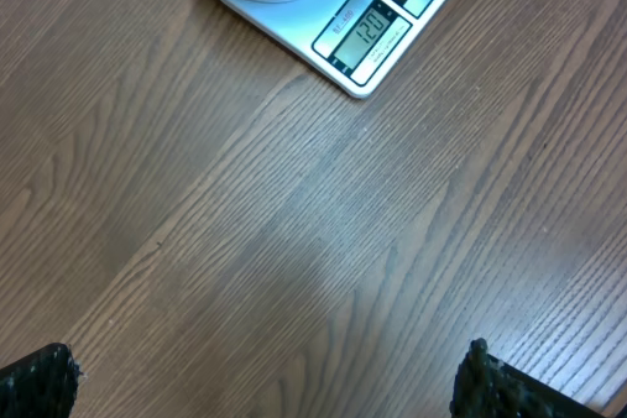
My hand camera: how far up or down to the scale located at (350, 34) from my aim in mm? 65 up
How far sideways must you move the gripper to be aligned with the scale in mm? 68 right
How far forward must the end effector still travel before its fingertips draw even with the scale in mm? 292
